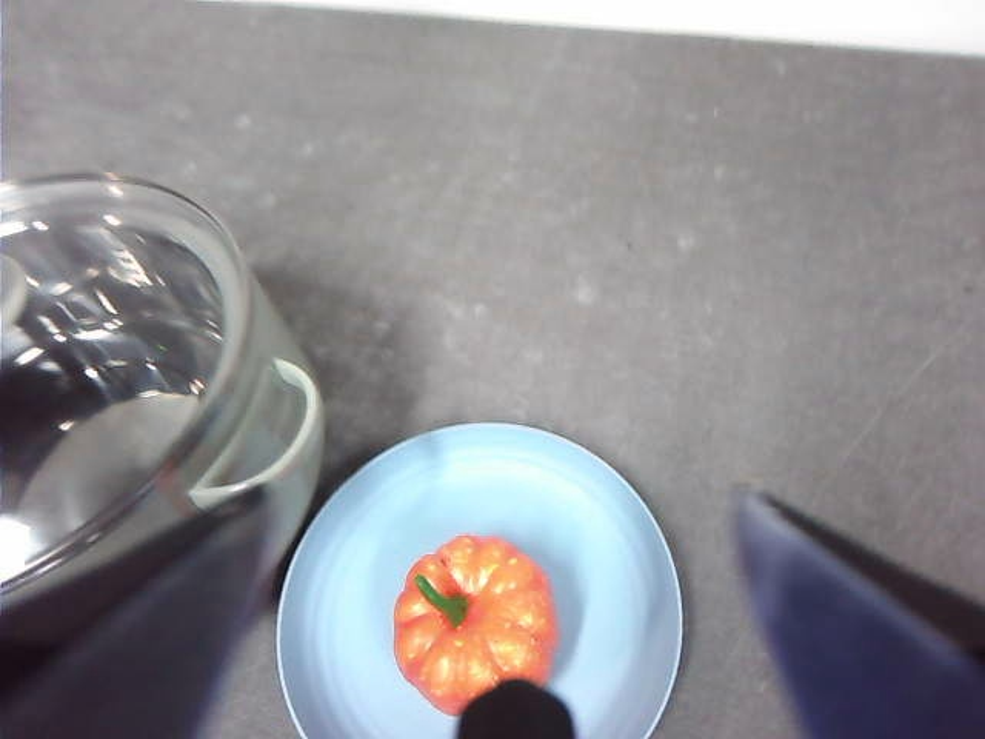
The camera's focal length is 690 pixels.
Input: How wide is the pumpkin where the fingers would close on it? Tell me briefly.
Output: Around 7.5 cm across.
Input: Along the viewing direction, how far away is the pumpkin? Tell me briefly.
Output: Approximately 30.8 cm.
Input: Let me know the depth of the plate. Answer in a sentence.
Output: The depth is 37.7 cm.
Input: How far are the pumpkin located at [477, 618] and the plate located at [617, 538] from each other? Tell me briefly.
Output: ~10.2 cm
